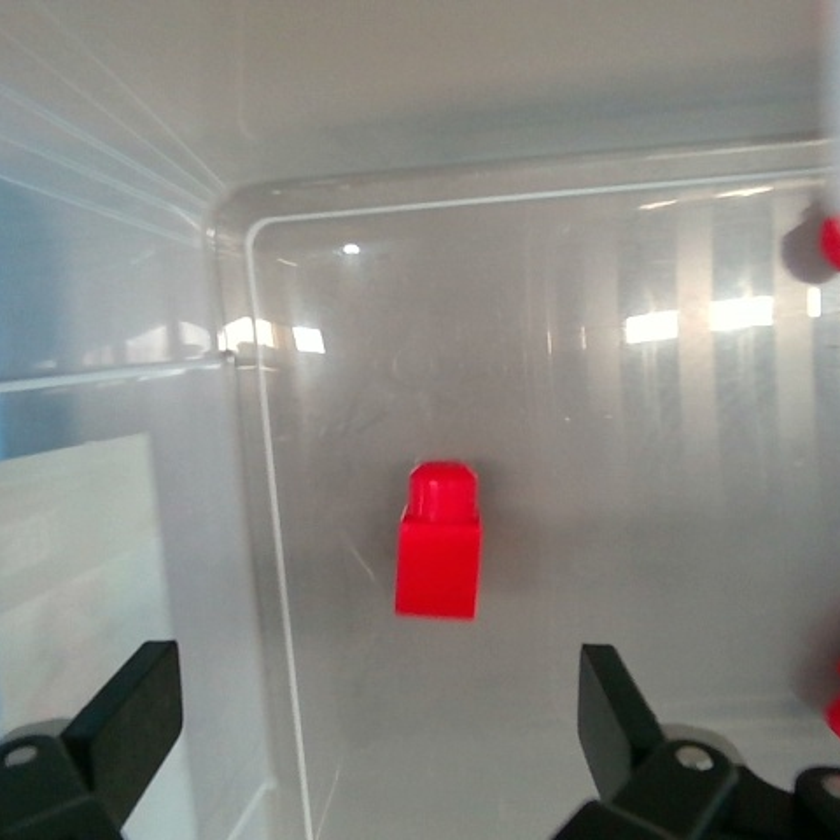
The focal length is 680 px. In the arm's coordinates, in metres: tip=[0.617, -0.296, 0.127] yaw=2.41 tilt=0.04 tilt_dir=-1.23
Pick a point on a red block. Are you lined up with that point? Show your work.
Red block: at (441, 529)
Going straight down, the gripper lands at: (404, 578)
Gap right in the picture ≈ 0.014 m
Gap up in the picture ≈ 0.018 m
Picture right, in the arm's axes = (cos(yaw), sin(yaw)) = (cos(2.41), sin(2.41)) = (-0.744, 0.668)
Picture up, in the arm's axes = (-sin(yaw), cos(yaw)) = (-0.668, -0.744)
Move = gap right × picture right + gap up × picture up = 0.014 × (-0.744, 0.668) + 0.018 × (-0.668, -0.744) = (-0.022, -0.004) m
Goal = tip + move = (0.617, -0.296) + (-0.022, -0.004) = (0.595, -0.300) m
Length of the move = √((-0.022)² + (-0.004)²) = 0.022 m
Lined up (within 0.02 m)? 0.022 ≥ 0.02, so no
